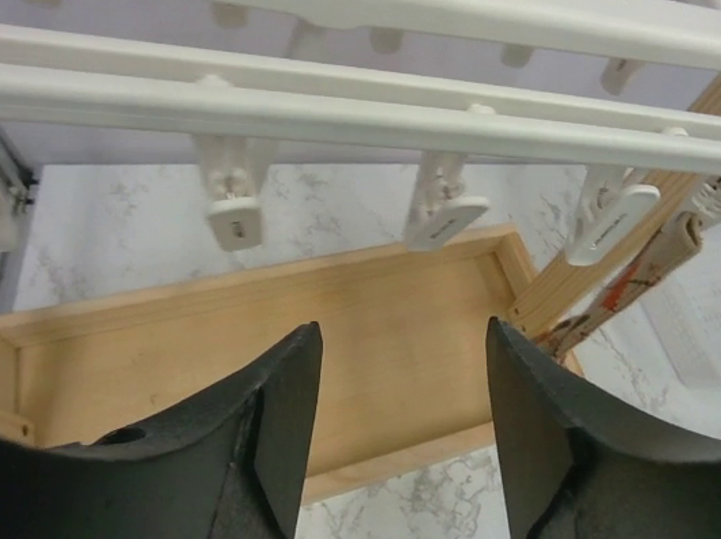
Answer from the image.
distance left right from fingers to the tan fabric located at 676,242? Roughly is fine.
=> 12 cm to the right.
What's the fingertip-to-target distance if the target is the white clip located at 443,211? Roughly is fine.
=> 4 cm.
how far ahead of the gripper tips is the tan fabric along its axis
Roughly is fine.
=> 8 cm.
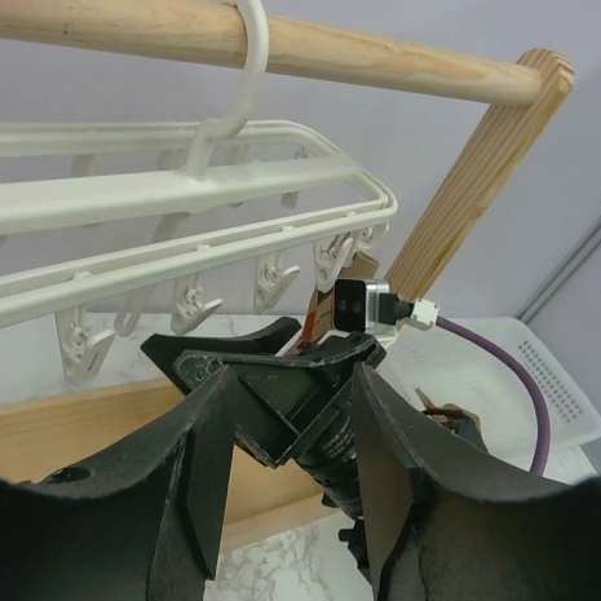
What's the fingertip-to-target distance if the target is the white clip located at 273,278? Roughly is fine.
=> 20 cm.
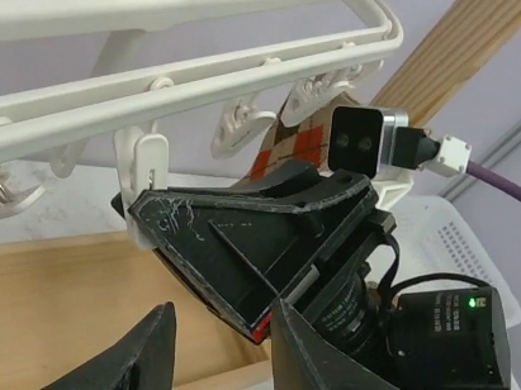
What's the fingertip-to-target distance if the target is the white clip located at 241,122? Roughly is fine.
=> 14 cm.
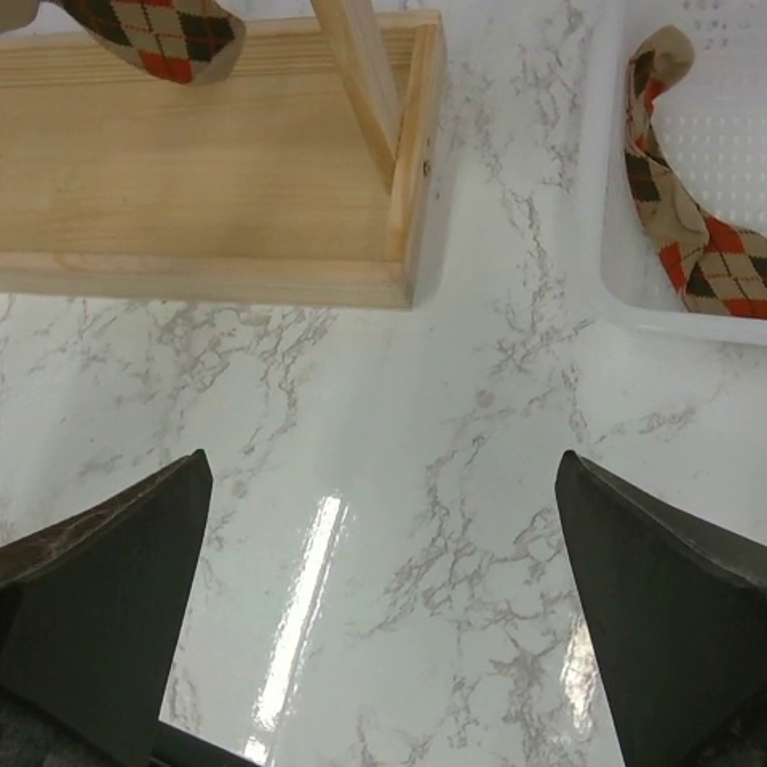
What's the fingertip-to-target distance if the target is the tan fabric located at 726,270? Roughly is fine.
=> 37 cm.
